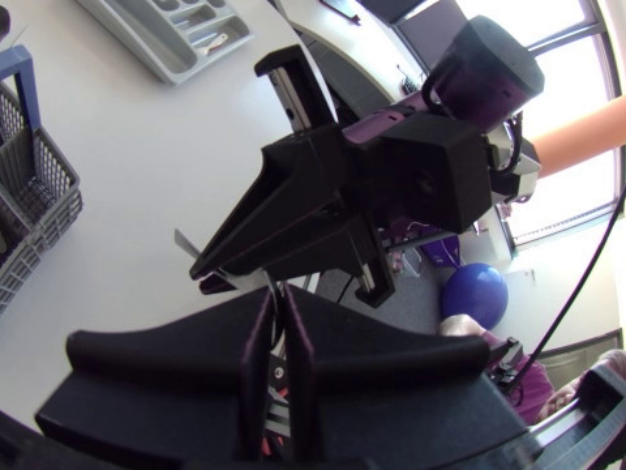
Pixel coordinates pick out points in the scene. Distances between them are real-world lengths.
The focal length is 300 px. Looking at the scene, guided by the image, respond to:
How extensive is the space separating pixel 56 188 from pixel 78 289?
111mm

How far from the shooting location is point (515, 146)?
0.556 feet

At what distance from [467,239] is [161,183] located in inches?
129.99

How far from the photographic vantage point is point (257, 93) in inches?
20.58

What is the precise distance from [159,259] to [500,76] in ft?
1.21

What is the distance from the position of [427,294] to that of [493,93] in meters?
2.69

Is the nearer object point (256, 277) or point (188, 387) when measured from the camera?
point (188, 387)

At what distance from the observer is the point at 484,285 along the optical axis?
2.41m

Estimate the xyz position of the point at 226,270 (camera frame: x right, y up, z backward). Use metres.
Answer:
(-0.040, -0.017, -0.134)

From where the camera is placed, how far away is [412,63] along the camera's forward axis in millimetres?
1749

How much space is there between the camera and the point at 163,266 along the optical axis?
1.065 feet

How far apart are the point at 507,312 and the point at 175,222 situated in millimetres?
3358

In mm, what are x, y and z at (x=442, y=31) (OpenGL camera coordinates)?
(744, 1060, -1209)

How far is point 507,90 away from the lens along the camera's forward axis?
116mm

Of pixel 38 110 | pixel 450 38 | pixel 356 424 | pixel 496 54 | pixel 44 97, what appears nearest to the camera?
pixel 356 424

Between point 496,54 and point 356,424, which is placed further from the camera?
point 496,54

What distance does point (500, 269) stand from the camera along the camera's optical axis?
10.111ft

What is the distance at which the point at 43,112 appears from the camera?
8.94 inches

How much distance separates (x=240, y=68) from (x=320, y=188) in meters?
0.50

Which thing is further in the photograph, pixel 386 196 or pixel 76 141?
pixel 76 141

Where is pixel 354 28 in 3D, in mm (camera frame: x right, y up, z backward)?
(221, 945, -1120)

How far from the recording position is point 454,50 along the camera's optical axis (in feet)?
0.42

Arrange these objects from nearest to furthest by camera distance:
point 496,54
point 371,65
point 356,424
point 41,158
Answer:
point 356,424, point 496,54, point 41,158, point 371,65
